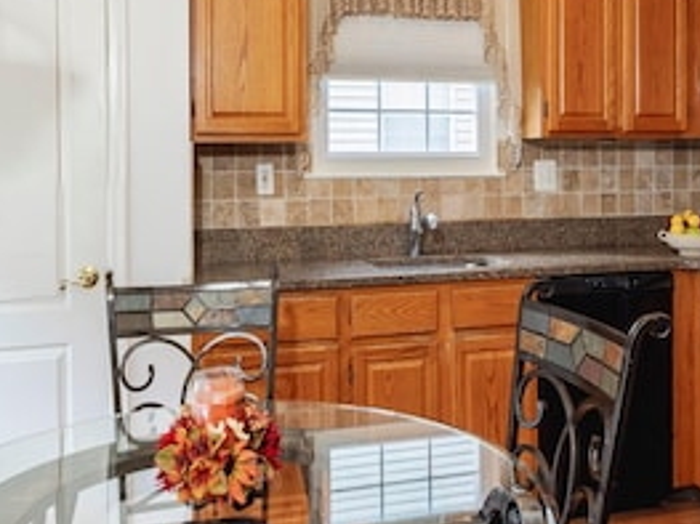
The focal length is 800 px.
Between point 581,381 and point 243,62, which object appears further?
point 243,62

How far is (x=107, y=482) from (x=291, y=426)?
0.48 metres

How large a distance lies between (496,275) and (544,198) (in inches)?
33.6

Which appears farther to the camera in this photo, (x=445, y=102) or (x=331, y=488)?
(x=445, y=102)

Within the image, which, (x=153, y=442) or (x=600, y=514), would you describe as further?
(x=153, y=442)

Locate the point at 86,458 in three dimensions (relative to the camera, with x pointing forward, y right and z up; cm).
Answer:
(188, -59, -43)

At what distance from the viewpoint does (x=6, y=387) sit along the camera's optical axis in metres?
2.68

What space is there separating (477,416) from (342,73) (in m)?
1.48

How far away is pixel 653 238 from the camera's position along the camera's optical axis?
3.81m

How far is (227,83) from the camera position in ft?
9.42

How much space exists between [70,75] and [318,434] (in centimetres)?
146

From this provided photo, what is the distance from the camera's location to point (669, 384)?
10.5ft

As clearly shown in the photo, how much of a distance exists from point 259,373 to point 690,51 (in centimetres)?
234

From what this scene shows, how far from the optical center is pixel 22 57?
258 centimetres

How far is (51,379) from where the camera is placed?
8.89 ft

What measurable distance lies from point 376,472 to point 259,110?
156cm

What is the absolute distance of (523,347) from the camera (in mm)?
1909

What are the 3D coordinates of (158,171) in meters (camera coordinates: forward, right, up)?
(2.73, -0.65, 0.32)

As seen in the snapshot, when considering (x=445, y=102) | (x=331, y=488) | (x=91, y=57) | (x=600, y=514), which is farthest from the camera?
(x=445, y=102)

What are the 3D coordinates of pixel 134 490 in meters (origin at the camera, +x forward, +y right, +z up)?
(1.72, -0.44, -0.46)

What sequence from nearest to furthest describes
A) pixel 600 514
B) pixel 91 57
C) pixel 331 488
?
1. pixel 600 514
2. pixel 331 488
3. pixel 91 57

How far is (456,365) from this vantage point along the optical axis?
2983 millimetres

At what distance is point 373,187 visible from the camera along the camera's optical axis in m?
3.45
